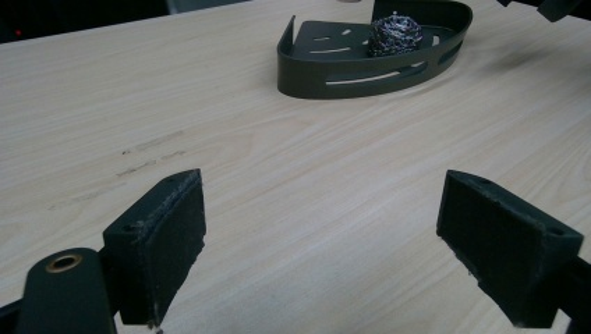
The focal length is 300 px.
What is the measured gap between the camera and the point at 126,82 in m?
0.328

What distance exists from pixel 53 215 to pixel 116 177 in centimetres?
4.5

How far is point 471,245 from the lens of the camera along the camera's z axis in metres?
0.082

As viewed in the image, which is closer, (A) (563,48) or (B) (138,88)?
(B) (138,88)

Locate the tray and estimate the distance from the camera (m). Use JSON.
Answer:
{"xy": [363, 68], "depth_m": 0.295}

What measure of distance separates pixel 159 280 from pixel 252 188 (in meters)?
0.151

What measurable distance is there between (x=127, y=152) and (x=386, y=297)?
0.731ft

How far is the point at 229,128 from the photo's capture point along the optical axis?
27.1 centimetres

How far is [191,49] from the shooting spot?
1.268 ft

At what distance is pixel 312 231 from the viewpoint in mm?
195

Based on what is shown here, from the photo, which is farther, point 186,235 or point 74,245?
point 74,245

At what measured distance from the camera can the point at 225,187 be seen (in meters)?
0.222

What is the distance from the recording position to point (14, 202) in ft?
0.693

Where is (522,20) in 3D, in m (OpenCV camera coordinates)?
(0.349, -0.228, 0.463)

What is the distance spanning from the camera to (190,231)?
88mm

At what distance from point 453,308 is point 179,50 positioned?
393 mm

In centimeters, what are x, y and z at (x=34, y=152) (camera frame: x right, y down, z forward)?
(-21.7, -1.2, 24.9)
